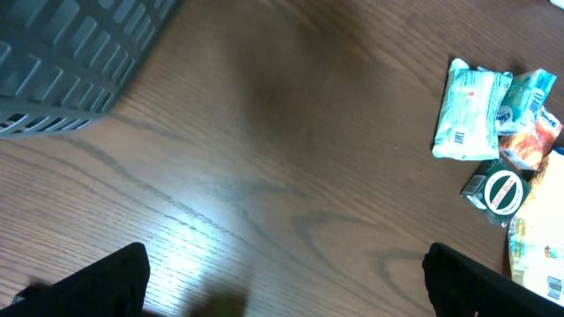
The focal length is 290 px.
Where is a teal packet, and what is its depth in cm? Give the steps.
Pixel: (531, 86)
Edges: (509, 134), (538, 70)
Apparent span = sqrt((538 - 509)**2 + (134 - 70)**2) = 70 px
True span ~ 8.0 cm
Distance = focal length * true span / apparent span = 290 * 8.0 / 70 = 33.1 cm
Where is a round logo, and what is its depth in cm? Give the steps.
Pixel: (504, 186)
Edges: (504, 170), (504, 215)
Apparent span = 215 - 170 = 45 px
True span ~ 5.7 cm
Distance = focal length * true span / apparent span = 290 * 5.7 / 45 = 36.7 cm
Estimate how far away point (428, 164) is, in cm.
36.6
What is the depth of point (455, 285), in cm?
7.6
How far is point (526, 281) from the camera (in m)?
0.381
